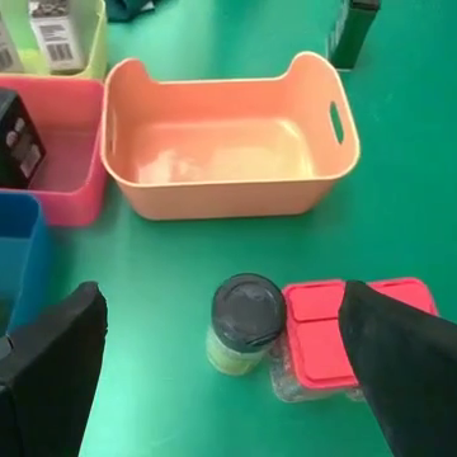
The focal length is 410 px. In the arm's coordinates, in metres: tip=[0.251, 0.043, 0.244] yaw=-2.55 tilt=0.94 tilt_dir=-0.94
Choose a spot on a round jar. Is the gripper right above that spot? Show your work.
Round jar: at (246, 323)
Spot straight below the gripper: (215, 435)
Offset right in the picture ~ 0.019 m
Offset up in the picture ~ 0.044 m
Picture right, in the arm's axes = (cos(yaw), sin(yaw)) = (cos(-2.55), sin(-2.55)) = (-0.830, -0.558)
Picture up, in the arm's axes = (-sin(yaw), cos(yaw)) = (0.558, -0.830)
Move = offset right * picture right + offset up * picture up = 0.019 * (-0.830, -0.558) + 0.044 * (0.558, -0.830) = (0.009, -0.047) m
Target = tip + move = (0.251, 0.043) + (0.009, -0.047) = (0.260, -0.004) m
Distance to move = sqrt(0.009**2 + (-0.047)**2) = 0.048 m
Lined up (within 0.02 m)? 0.048 >= 0.02, so no
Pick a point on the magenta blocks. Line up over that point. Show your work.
Magenta blocks: at (320, 349)
Spot straight below the gripper: (215, 435)
Offset right in the picture ~ 0.066 m
Offset up in the picture ~ 0.037 m
Picture right, in the arm's axes = (cos(yaw), sin(yaw)) = (cos(-2.55), sin(-2.55)) = (-0.830, -0.558)
Picture up, in the arm's axes = (-sin(yaw), cos(yaw)) = (0.558, -0.830)
Move = offset right * picture right + offset up * picture up = 0.066 * (-0.830, -0.558) + 0.037 * (0.558, -0.830) = (-0.034, -0.068) m
Target = tip + move = (0.251, 0.043) + (-0.034, -0.068) = (0.217, -0.025) m
Distance to move = sqrt((-0.034)**2 + (-0.068)**2) = 0.076 m
Lined up before moving (within 0.02 m)? 0.076 >= 0.02, so no
